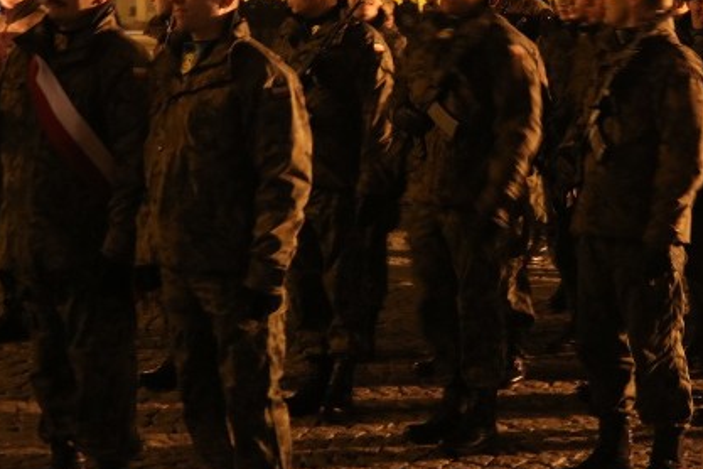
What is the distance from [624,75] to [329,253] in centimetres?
238

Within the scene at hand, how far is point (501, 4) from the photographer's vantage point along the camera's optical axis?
44.9 ft

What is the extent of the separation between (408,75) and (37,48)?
6.93 ft

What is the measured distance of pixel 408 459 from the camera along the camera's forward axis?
8.30 m

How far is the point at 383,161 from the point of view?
29.9 feet

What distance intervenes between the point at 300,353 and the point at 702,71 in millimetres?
3121

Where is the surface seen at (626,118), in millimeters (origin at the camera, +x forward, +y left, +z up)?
(7504, -1182, 496)

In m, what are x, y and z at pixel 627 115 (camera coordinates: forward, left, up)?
(7.50, -1.19, 0.51)

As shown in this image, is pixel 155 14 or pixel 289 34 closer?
pixel 289 34

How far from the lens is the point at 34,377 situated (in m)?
7.23

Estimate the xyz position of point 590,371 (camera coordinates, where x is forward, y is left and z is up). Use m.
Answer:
(7.76, -1.06, -0.61)

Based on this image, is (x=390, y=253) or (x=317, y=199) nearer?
(x=317, y=199)

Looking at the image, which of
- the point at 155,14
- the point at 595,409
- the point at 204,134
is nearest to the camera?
the point at 204,134

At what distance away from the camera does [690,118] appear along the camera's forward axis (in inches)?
288

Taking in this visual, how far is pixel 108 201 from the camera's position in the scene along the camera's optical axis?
700 centimetres

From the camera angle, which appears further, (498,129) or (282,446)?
(498,129)

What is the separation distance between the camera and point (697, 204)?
9032 millimetres

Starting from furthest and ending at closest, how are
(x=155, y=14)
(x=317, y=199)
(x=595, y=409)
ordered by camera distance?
(x=155, y=14) → (x=317, y=199) → (x=595, y=409)

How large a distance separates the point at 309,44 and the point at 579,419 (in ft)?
7.97

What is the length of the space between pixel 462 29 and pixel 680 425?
6.94 feet

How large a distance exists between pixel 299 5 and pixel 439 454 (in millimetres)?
2590

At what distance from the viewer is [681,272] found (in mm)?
7614

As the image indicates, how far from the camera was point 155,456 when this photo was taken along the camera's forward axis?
8.34 meters
